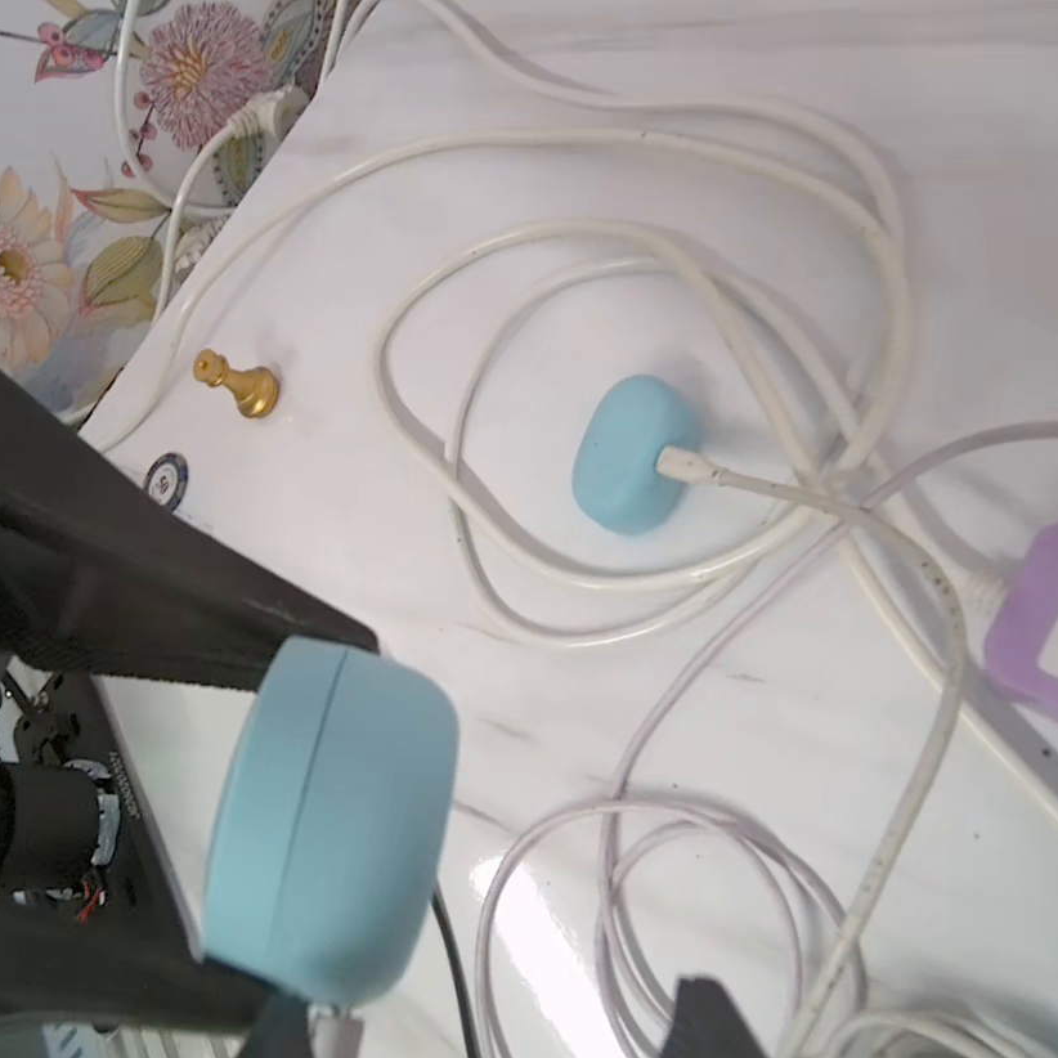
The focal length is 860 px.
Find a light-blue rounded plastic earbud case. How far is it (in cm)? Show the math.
Position in the image: (339, 793)
Edges: (221, 796), (439, 853)
Span in pixels = sqrt((439 - 221)^2 + (853 - 796)^2) = 225 px
True span: about 2.4 cm
Distance from the camera = focal length * true span / span in pixels = 860 * 2.4 / 225 = 9.2 cm
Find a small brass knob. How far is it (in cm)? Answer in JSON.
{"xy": [252, 385], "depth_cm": 49.6}
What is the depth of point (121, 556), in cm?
11.1
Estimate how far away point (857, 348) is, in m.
0.320
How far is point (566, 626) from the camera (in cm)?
36.0
